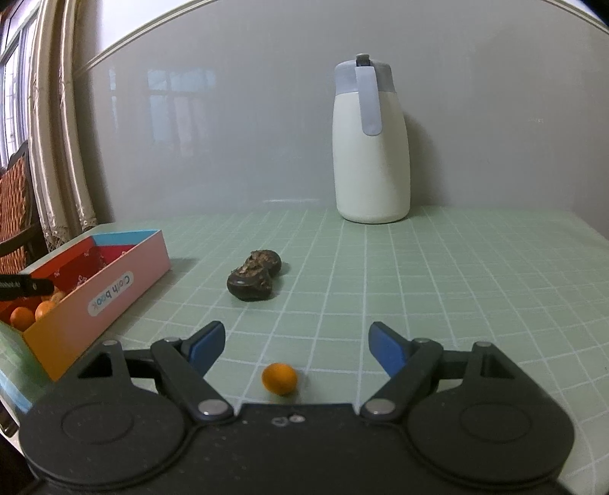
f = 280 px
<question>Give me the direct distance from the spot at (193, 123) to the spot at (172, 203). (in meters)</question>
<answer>0.222</answer>
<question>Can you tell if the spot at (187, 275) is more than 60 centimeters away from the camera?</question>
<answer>no</answer>
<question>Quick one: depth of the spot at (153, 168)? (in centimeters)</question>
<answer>66.4</answer>
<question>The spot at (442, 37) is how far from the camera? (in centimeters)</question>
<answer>37.5</answer>
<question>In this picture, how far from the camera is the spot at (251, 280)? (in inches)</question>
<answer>11.0</answer>
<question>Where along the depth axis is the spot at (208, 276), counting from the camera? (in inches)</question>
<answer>13.7</answer>
